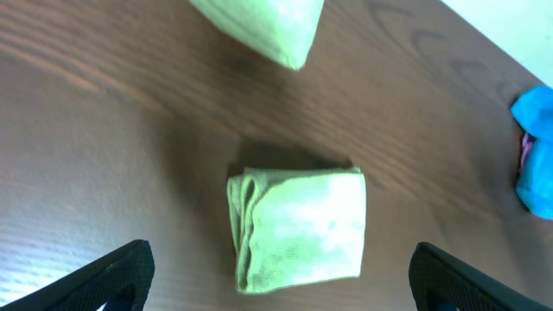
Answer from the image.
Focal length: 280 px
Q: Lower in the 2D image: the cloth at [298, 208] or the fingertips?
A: the fingertips
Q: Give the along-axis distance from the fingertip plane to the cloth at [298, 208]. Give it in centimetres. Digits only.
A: 14.0
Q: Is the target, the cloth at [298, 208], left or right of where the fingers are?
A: right
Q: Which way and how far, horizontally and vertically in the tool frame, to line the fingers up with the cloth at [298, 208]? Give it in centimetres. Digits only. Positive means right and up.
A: [1.9, -8.5]
